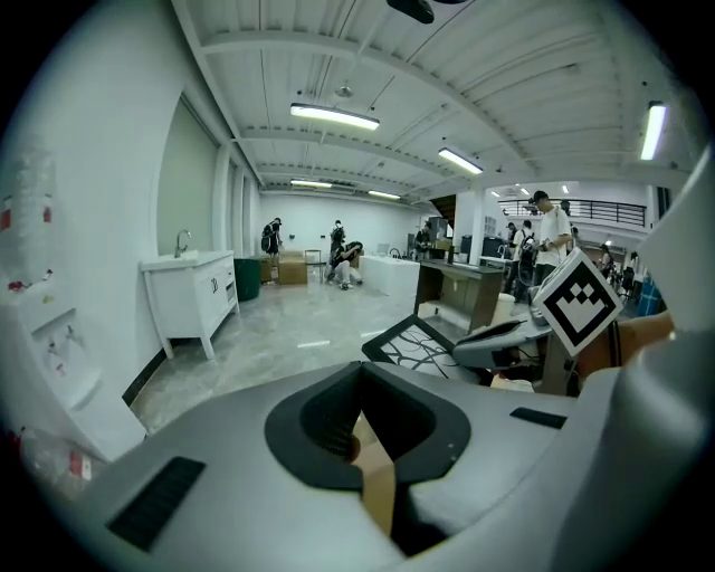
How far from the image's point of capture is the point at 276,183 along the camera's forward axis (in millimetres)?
4586

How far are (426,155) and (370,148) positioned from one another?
124.8 centimetres

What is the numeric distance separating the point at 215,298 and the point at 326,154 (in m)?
3.626

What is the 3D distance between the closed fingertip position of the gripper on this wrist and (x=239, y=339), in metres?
1.821

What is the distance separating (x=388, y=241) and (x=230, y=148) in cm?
473.5

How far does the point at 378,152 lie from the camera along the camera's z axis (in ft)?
9.493

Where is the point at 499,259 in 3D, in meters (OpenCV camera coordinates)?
(3.282, -0.475, 3.258)

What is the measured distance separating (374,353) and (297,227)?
5.520m

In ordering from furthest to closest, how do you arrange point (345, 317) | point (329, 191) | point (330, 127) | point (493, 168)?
point (329, 191) → point (493, 168) → point (330, 127) → point (345, 317)

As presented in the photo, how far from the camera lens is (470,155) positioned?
261.1cm

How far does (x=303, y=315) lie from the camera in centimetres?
204.5

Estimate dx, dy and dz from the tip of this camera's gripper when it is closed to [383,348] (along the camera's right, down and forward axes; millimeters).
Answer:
(21, 29, 85)

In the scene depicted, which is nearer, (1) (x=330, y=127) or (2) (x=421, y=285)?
(2) (x=421, y=285)

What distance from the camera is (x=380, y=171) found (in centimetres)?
402.1

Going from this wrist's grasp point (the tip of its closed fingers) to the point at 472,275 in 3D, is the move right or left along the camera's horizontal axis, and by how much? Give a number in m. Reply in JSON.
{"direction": "right", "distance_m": 0.995}

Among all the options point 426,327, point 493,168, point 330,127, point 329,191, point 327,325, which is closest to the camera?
point 426,327

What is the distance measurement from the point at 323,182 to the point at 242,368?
479.4 cm

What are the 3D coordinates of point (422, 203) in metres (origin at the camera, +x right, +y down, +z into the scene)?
(2.230, -2.690, 5.443)

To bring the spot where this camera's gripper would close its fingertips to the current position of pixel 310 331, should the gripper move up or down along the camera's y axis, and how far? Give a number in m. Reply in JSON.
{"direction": "down", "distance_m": 0.486}

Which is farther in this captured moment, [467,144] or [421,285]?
[467,144]

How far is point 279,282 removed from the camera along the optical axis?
3264mm

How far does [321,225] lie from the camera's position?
517.7 cm

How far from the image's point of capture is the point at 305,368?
1165 millimetres

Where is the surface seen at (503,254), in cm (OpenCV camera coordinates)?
(346.3, -62.4, 331.4)

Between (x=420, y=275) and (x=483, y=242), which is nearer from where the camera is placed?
(x=420, y=275)

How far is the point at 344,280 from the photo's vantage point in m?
3.390

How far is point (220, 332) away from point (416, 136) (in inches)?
161.31
